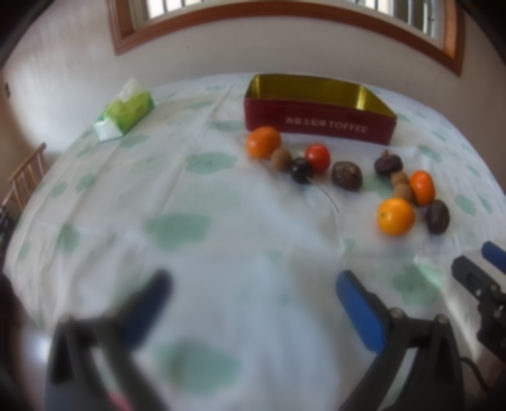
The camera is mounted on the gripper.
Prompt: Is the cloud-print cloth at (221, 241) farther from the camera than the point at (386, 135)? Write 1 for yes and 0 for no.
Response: 0

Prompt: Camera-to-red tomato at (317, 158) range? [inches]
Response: Somewhere near 7.5 in.

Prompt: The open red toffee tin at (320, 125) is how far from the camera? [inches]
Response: That's 9.4 in.

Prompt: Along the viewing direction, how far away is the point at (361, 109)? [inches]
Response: 8.2 in or so.

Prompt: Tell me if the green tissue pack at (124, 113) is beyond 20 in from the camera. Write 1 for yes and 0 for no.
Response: 0

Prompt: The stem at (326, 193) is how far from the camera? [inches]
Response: Estimated at 6.9 in.

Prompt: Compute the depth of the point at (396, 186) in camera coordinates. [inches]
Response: Maybe 6.7 in.

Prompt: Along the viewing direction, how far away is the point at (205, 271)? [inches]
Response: Roughly 5.8 in.

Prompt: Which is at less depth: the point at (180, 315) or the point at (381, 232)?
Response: The nearer one is the point at (180, 315).

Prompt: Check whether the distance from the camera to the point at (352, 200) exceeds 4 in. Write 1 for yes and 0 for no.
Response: 1

